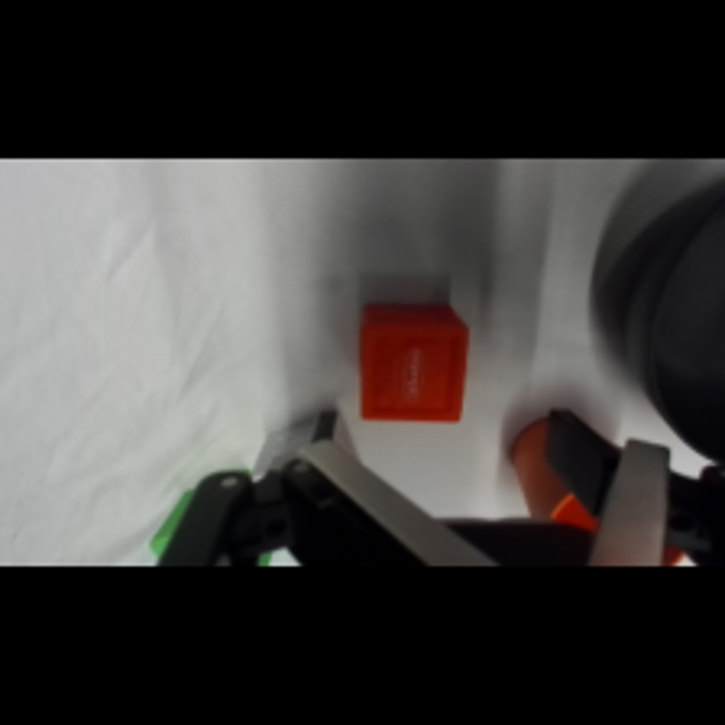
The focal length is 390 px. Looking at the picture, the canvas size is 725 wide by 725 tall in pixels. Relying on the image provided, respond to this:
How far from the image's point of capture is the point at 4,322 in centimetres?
25.9

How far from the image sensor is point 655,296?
0.188 m

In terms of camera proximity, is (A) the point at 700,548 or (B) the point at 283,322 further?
(B) the point at 283,322

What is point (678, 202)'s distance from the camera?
0.226m

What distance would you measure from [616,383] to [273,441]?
0.776 ft

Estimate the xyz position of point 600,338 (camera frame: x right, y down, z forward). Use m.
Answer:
(0.153, -0.019, 0.254)

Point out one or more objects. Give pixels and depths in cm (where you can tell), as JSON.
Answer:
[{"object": "black bowl", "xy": [668, 309]}, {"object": "red cube", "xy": [412, 360], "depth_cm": 21.4}, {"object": "orange cup", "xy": [535, 467], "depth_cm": 24.3}]

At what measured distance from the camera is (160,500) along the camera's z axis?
304 mm

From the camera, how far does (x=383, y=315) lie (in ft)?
0.754

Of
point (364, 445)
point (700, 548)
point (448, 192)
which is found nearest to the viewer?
point (700, 548)

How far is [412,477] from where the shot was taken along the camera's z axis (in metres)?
0.292

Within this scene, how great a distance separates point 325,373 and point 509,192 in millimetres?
158

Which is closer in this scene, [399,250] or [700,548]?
[700,548]

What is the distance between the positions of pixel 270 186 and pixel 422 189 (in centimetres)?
8.9

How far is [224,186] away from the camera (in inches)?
9.01

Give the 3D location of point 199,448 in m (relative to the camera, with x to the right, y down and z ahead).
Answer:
(-0.121, 0.060, 0.288)

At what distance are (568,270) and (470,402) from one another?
103mm

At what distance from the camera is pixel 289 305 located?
25.1cm
